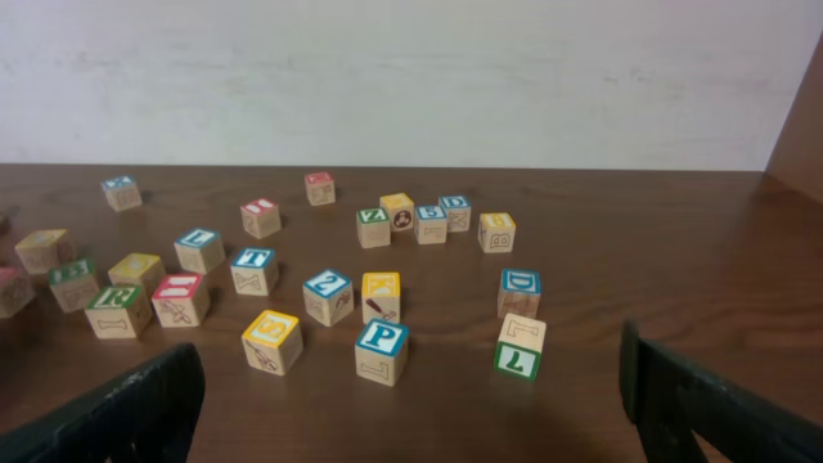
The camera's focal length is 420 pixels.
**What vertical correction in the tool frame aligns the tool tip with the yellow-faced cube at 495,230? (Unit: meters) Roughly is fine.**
Down: 0.11m

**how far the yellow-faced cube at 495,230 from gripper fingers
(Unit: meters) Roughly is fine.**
~0.34m

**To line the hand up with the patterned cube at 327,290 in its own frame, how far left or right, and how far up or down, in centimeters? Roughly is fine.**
Left: 7cm, then down: 11cm

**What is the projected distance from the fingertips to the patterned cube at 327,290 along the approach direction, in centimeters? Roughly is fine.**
~21cm

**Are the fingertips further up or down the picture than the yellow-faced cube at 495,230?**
Down

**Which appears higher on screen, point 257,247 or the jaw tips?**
Point 257,247

